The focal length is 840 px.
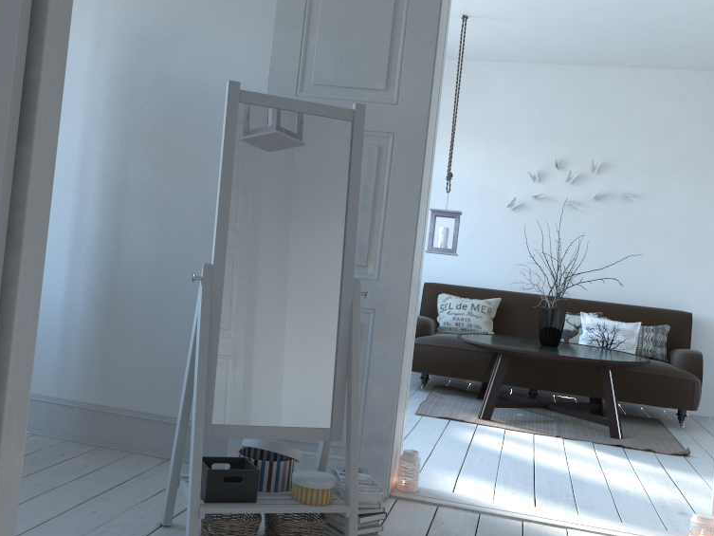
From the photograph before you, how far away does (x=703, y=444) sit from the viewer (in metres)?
5.69

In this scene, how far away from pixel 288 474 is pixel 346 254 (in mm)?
754

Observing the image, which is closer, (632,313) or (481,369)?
(481,369)

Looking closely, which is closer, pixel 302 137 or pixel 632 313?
pixel 302 137

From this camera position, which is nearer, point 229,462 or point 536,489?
point 229,462

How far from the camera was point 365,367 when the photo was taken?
342 cm

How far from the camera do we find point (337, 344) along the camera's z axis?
2812mm

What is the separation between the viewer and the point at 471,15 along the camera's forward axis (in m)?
6.14

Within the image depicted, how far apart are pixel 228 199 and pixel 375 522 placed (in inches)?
46.8

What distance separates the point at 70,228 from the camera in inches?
150

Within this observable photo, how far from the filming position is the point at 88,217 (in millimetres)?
3798

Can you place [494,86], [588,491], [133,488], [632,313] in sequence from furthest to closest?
1. [494,86]
2. [632,313]
3. [588,491]
4. [133,488]

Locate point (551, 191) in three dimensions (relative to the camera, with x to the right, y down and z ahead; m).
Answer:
(1.65, -0.66, 7.28)

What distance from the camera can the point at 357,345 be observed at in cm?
281

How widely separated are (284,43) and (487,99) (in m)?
4.25

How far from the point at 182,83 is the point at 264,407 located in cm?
170

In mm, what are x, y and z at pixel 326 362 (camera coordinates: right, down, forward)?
(-101, 314, 2793)

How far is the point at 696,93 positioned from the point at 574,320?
216cm

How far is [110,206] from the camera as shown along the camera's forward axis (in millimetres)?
3777

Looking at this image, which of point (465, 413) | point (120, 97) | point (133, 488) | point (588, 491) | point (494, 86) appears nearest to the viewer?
point (133, 488)

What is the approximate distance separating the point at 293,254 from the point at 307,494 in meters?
0.77

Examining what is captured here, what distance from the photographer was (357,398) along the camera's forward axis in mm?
2774

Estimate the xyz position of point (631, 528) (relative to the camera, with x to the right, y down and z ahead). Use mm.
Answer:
(1093, 1038, 3440)
